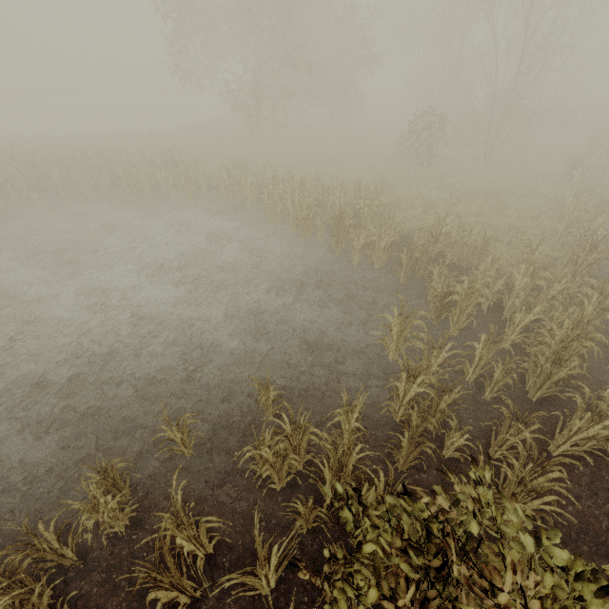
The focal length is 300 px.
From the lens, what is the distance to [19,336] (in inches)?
324

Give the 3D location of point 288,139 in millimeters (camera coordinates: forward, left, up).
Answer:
(24109, 1243, 13072)

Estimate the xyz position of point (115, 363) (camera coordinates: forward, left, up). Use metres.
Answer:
(7.52, 4.66, -1.47)

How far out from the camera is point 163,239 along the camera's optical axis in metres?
12.4

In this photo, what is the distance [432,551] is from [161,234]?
43.8 ft

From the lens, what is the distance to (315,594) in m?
4.30

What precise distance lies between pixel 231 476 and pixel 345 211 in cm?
826

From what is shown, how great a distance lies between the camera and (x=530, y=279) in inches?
313

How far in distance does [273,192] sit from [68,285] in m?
8.14

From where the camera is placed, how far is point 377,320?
8727 mm

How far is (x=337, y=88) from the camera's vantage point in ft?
77.8

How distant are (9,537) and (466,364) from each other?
28.9ft

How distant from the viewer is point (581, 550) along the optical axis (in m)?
4.69

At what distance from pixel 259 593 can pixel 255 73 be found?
26715 mm

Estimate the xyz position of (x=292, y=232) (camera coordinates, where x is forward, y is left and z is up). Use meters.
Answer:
(12.86, 0.50, 3.03)

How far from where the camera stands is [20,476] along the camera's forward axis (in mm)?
5516

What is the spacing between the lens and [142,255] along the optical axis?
1148 centimetres

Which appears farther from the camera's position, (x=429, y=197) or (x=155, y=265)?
(x=429, y=197)

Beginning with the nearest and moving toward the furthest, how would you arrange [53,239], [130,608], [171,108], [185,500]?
[130,608], [185,500], [53,239], [171,108]

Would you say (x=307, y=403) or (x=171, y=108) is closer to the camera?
(x=307, y=403)

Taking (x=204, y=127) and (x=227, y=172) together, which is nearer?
(x=227, y=172)

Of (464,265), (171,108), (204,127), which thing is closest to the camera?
(464,265)

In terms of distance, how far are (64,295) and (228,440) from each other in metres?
7.66
